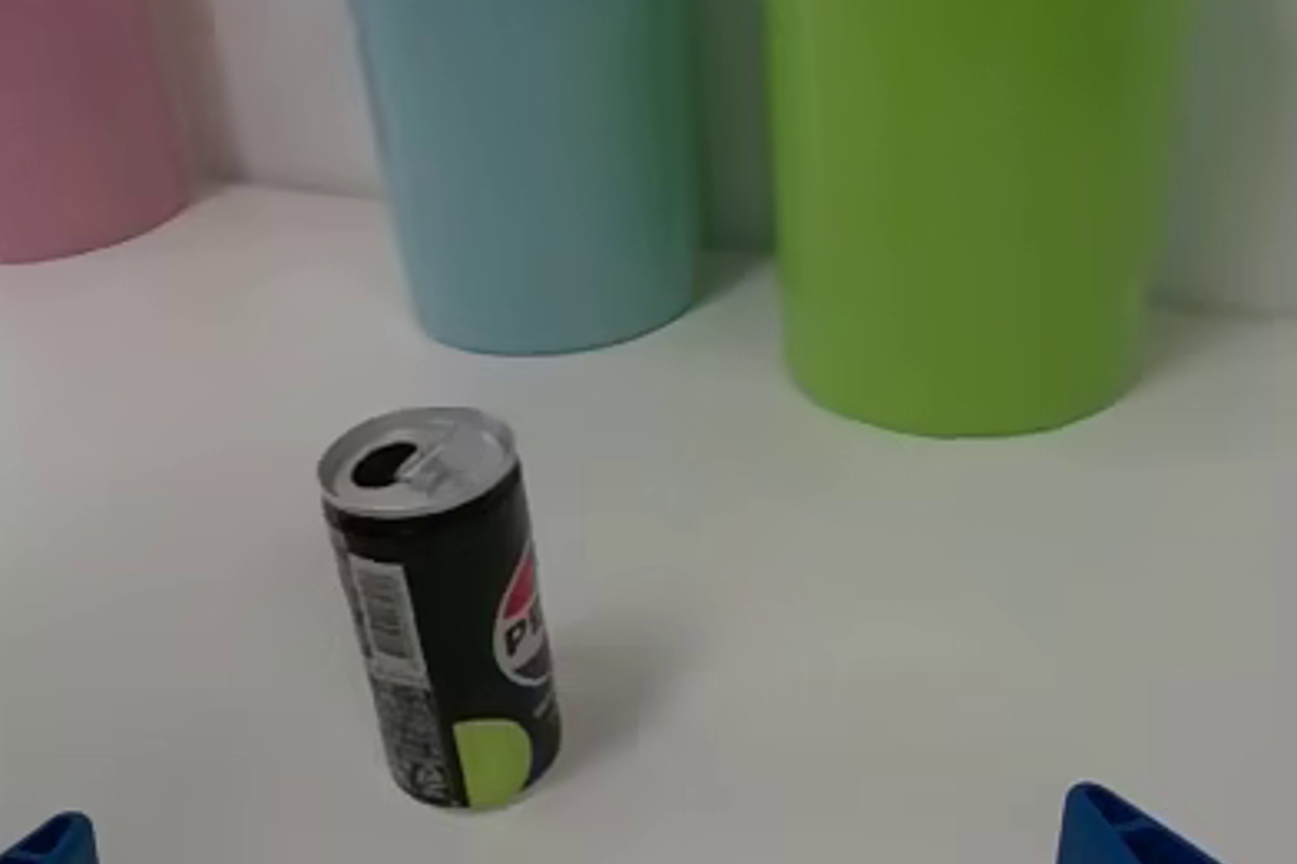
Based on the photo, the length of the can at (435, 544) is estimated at 11.2 centimeters.
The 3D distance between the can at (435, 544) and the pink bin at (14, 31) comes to 56.8 centimeters.
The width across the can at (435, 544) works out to 4.8 centimeters.
